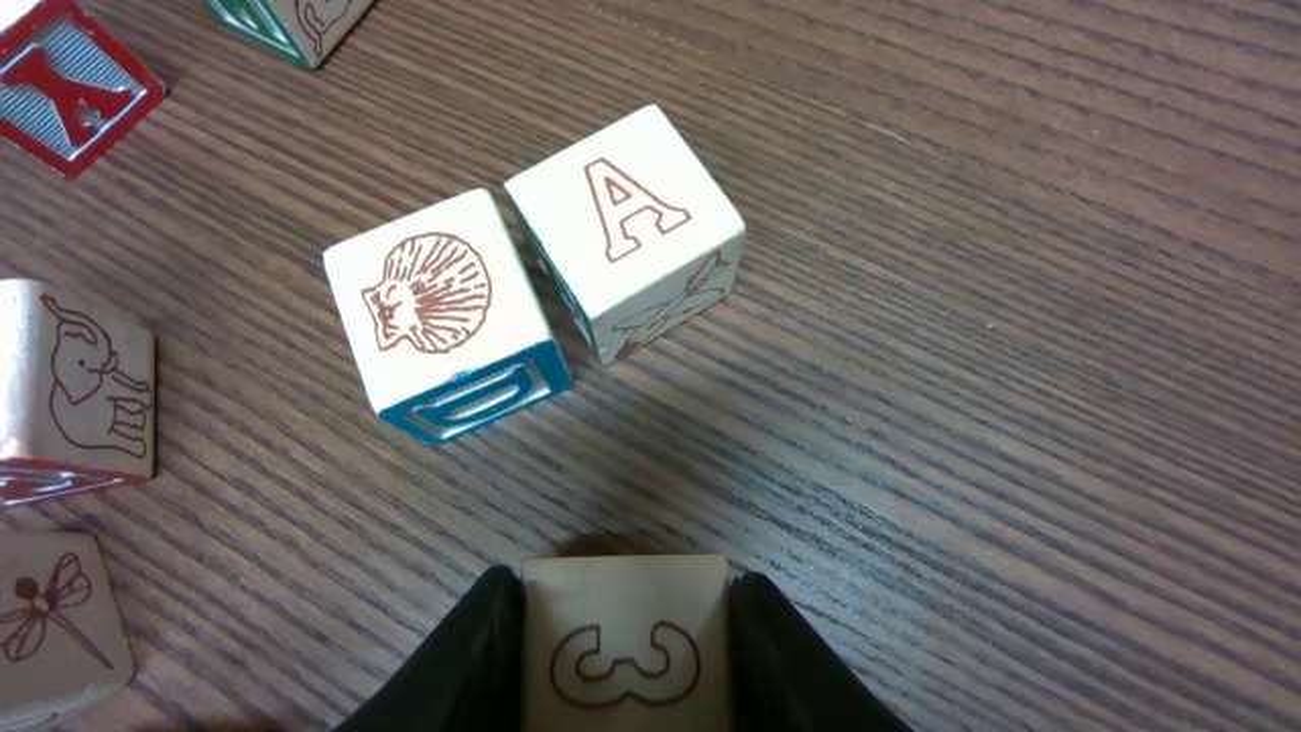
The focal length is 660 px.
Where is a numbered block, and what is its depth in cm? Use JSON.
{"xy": [625, 613], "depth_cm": 8.5}
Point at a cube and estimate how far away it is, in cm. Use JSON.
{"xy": [444, 324], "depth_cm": 10.4}
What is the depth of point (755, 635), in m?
0.076
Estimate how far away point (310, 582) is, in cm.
12.2
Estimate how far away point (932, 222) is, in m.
0.142
